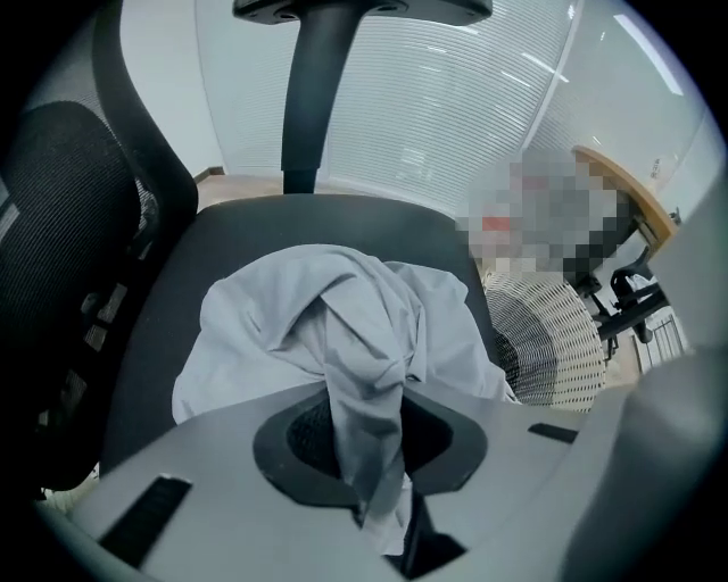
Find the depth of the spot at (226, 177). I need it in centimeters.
115.8 centimeters
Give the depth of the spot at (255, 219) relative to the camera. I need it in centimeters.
19.4 centimeters
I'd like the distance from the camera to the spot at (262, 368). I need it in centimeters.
10.2 centimeters
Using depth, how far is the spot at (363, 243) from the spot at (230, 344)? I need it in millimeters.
155 millimeters
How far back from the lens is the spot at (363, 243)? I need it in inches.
7.2 inches
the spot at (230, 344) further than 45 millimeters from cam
yes
